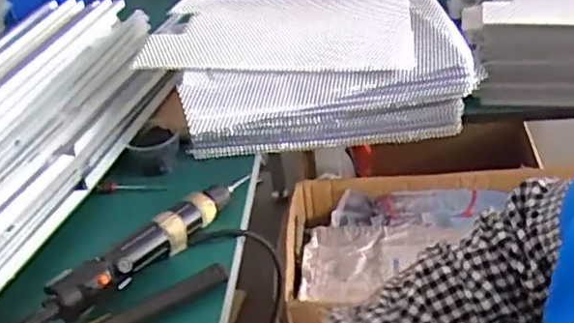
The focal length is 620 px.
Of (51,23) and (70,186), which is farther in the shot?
(51,23)

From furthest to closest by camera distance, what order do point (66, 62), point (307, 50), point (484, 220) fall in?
1. point (307, 50)
2. point (66, 62)
3. point (484, 220)

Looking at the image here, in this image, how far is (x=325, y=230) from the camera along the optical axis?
2.902ft

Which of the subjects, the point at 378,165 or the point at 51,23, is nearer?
the point at 51,23

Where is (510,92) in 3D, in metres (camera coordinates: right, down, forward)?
(0.271, -0.084, 0.739)

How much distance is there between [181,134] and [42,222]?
19.5 centimetres

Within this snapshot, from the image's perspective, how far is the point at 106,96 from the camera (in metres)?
0.749

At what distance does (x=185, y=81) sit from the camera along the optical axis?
0.705 meters

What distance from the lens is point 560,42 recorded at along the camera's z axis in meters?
0.711

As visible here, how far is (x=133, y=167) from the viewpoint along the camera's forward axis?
2.414 feet

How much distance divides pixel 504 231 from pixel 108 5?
0.610m

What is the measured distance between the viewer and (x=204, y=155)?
0.764 metres

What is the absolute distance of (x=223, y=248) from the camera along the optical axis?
642 millimetres

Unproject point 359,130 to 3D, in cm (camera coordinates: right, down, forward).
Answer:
(8.9, -3.8, 75.6)

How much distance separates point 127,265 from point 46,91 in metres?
0.245

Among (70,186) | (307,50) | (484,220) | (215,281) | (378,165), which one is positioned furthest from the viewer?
(378,165)

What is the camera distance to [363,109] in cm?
73.2

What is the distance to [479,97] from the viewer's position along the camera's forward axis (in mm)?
755

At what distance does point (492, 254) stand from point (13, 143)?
0.501 metres

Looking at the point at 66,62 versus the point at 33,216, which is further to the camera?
the point at 66,62

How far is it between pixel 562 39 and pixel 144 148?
0.502m

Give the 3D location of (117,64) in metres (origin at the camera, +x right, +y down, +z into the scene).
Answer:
(-0.214, -0.123, 0.804)

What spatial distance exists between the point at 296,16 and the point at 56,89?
1.000 feet
